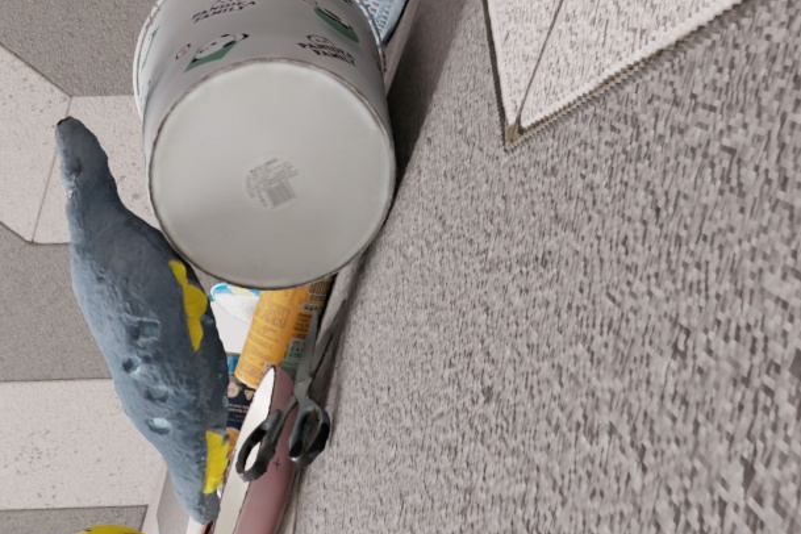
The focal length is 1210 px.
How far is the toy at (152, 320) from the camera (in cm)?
94.4
